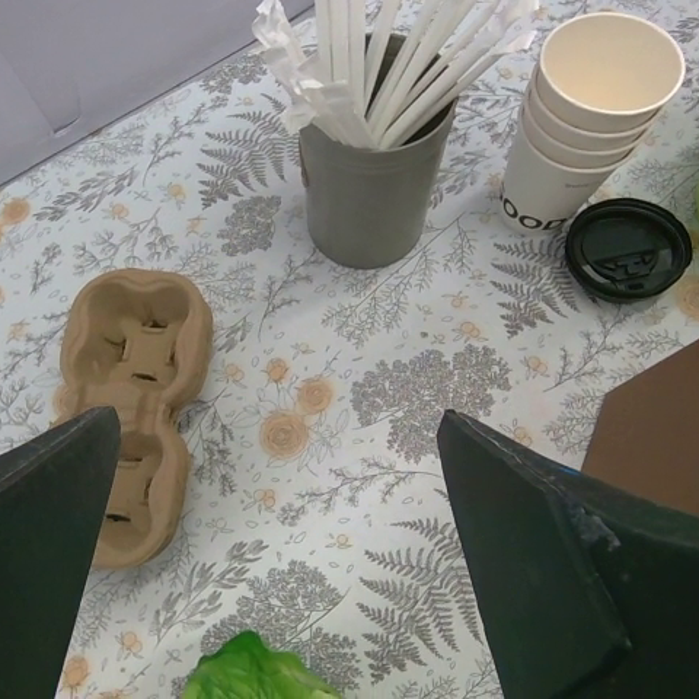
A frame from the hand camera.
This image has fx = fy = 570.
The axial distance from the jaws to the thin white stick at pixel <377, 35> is 13.4 inches.
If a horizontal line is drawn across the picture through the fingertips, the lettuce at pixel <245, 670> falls below it.
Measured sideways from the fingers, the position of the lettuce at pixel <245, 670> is 0.9 inches to the left.
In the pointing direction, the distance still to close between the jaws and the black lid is 11.5 inches.
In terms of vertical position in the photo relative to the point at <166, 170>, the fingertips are further down.
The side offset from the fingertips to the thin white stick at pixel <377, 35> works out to 2.5 inches to the right.
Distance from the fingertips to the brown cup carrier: 13.1 inches.
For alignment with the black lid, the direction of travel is right.
